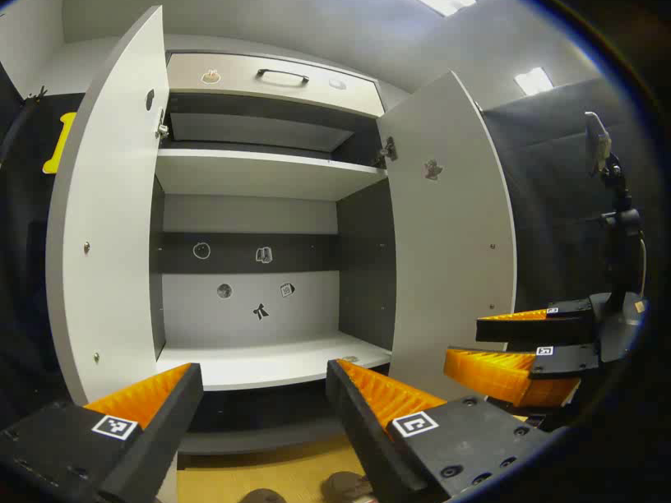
front-most of the surface at (322, 242), the surface at (418, 92) = The surface at (418, 92).
the surface at (39, 252) distance from viewpoint = 16.8 inches.
farther from lens, the surface at (102, 372) or the surface at (50, 172) = The surface at (50, 172).
the surface at (357, 181) distance from the surface at (266, 71) = 14.0 inches.
estimated depth of the surface at (357, 181) = 23.5 inches.
camera depth of the surface at (266, 71) = 17.0 inches.
